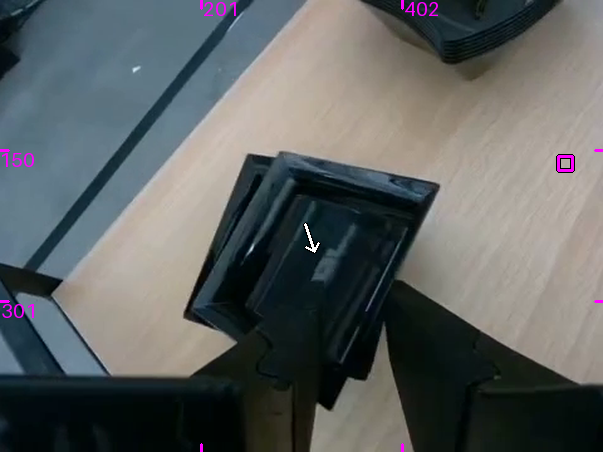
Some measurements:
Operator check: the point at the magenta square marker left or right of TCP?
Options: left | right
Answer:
right
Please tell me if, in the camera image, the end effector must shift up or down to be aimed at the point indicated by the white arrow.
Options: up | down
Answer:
up
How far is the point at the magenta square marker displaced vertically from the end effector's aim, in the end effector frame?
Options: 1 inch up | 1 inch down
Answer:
1 inch up
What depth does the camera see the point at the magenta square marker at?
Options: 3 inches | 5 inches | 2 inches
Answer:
5 inches
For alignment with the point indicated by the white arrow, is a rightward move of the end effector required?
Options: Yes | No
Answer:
No
